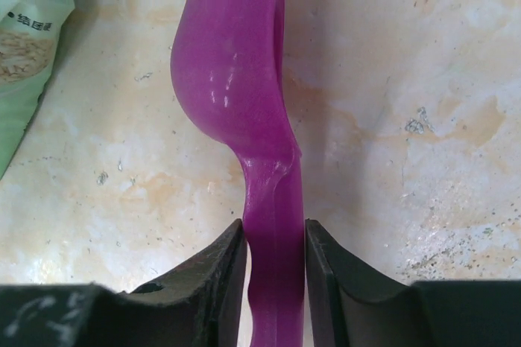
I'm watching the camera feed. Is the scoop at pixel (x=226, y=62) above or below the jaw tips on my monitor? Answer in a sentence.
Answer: The scoop at pixel (x=226, y=62) appears above the jaw tips in the image.
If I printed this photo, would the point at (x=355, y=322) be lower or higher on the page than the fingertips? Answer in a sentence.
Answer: The point at (x=355, y=322) is lower in the photo.
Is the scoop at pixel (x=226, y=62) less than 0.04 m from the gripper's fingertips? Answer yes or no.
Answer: No.
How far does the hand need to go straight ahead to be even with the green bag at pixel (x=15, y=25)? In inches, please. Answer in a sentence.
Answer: To be level with the green bag at pixel (x=15, y=25), the gripper must still advance 2.1 in.
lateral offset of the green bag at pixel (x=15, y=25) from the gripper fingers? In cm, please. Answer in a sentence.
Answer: To line the gripper up with the green bag at pixel (x=15, y=25), it needs to move 10.7 cm left.
